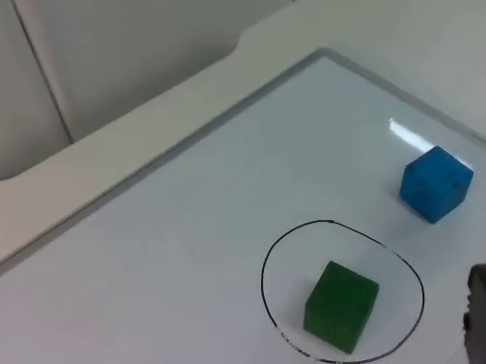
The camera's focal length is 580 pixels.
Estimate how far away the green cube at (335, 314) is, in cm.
51.7
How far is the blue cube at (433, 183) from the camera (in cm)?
59.8
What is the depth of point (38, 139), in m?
0.715
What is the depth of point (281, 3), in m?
0.901
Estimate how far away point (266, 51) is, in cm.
82.3
